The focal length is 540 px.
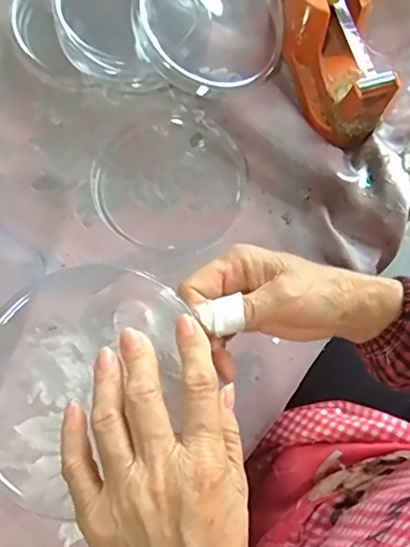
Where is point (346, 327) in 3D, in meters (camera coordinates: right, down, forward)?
(0.089, 0.034, 0.333)

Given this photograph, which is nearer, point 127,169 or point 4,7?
point 127,169

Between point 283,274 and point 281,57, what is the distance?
27.8 centimetres

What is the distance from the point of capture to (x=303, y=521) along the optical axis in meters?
0.41

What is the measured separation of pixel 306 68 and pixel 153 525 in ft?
1.31

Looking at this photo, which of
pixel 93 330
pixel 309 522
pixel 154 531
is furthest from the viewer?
pixel 93 330

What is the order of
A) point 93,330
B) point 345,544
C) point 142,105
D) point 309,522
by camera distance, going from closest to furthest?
point 345,544 → point 309,522 → point 93,330 → point 142,105

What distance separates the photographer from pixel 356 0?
428 mm

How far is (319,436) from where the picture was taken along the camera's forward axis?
0.48 metres

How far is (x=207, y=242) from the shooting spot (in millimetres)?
460

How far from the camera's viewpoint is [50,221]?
0.48 m

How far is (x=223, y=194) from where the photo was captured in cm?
47.4

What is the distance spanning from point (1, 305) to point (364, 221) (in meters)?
0.30

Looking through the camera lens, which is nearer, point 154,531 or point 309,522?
point 154,531

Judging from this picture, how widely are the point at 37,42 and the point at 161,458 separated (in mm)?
418

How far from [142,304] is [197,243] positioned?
0.07 m

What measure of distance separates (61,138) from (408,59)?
32.4 centimetres

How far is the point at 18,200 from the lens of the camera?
48.5 cm

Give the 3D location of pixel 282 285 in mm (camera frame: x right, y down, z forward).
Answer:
(44, 7, 303)

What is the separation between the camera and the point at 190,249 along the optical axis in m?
0.46

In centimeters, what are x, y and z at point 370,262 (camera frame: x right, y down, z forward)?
(14.1, -0.9, 44.7)

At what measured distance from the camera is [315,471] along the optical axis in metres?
0.47

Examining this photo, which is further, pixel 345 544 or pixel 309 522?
pixel 309 522
